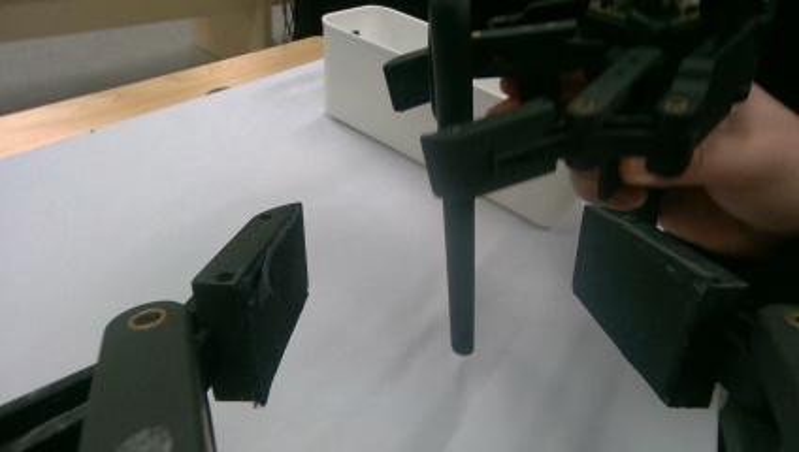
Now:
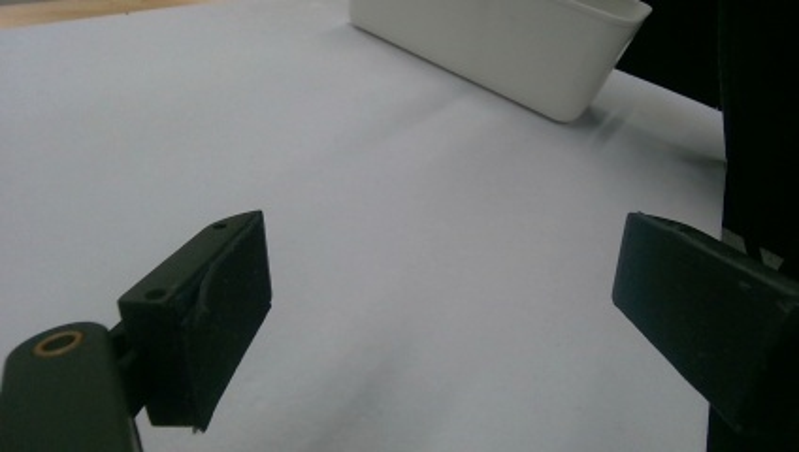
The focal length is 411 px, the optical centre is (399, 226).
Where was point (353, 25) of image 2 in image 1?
[329, 115]
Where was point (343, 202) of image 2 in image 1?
[306, 378]
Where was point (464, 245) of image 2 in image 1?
[435, 425]
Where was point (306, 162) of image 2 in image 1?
hidden
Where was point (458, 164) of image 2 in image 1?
[433, 304]
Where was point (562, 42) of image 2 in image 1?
hidden
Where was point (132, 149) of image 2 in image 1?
[80, 329]
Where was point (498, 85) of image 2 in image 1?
hidden
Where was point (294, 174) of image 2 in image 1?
hidden
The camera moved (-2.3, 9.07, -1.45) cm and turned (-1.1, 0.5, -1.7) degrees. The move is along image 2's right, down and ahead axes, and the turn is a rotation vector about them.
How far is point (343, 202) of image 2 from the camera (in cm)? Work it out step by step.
Match in image 1: (306, 378)
Lens distortion: small
With the camera's turn undone = (306, 378) rotated by (1.1, -0.5, 1.7) degrees = (299, 367)
Shift in y = 367 - 202 = 165 px
Pixels from centre = 367 - 226 = 141 px
Depth = (focal length × move down - pixels from centre × move ahead) / shift = (411 × 9.07 - 141 × (-1.45)) / 165 = (3727.77 - (-204.45)) / 165 = 3932.22 / 165 = 23.8 cm
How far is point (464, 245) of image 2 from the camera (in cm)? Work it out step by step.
Match in image 1: (435, 425)
Lens distortion: small
With the camera's turn undone = (435, 425) rotated by (1.1, -0.5, 1.7) degrees = (425, 416)
Shift in y = 416 - 245 = 171 px
Pixels from centre = 416 - 226 = 190 px
Depth = (focal length × move down - pixels from centre × move ahead) / shift = (411 × 9.07 - 190 × (-1.45)) / 171 = (3727.77 - (-275.5)) / 171 = 4003.27 / 171 = 23.4 cm
